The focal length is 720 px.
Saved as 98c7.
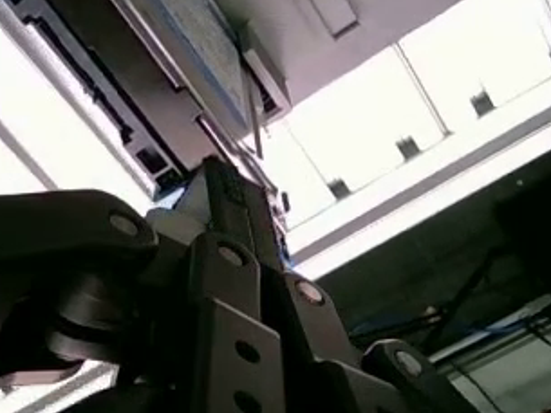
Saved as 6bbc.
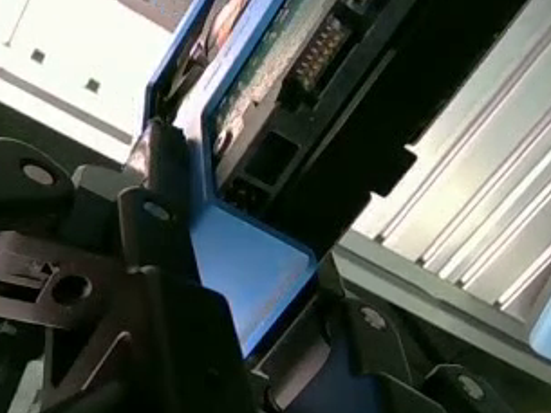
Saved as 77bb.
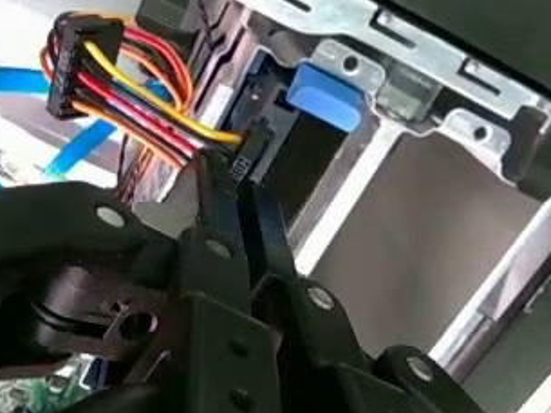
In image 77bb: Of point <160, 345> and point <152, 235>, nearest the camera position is point <160, 345>.
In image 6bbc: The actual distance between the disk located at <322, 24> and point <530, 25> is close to 39.3 cm.
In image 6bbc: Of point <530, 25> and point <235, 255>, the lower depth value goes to point <235, 255>.
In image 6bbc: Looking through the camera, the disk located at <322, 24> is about 12.9 cm away.
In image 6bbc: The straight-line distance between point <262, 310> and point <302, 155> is 3.2 cm.
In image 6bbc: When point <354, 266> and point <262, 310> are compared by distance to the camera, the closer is point <262, 310>.
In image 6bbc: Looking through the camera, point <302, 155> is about 13.6 cm away.
